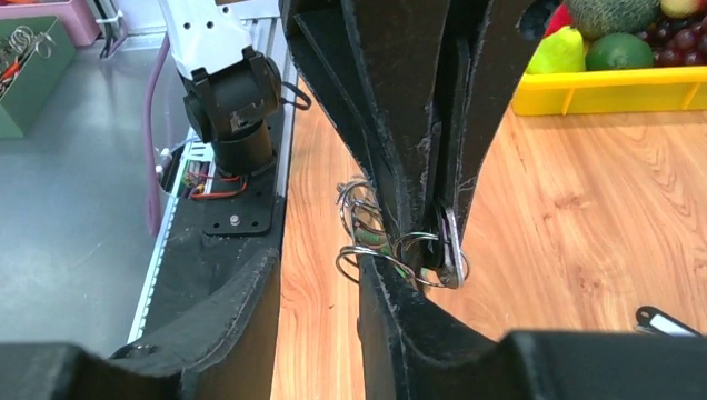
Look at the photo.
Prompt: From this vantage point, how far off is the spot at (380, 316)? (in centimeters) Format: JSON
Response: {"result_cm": 9.3}

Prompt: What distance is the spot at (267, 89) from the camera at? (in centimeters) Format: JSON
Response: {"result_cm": 43.1}

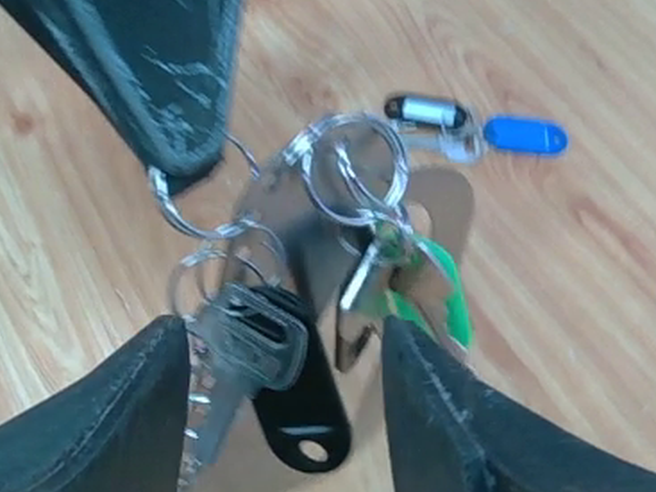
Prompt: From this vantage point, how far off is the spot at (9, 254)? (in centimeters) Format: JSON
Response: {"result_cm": 39.2}

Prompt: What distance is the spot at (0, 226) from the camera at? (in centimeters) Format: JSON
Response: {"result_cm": 40.0}

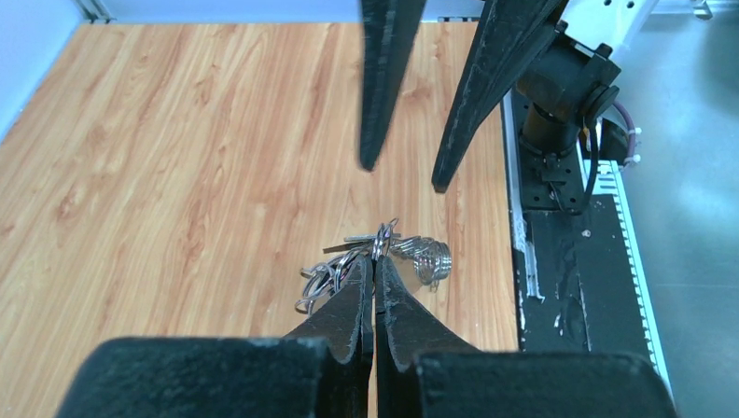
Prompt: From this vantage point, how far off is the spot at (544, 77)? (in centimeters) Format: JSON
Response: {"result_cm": 39.2}

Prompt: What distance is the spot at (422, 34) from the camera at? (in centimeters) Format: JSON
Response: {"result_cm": 62.8}

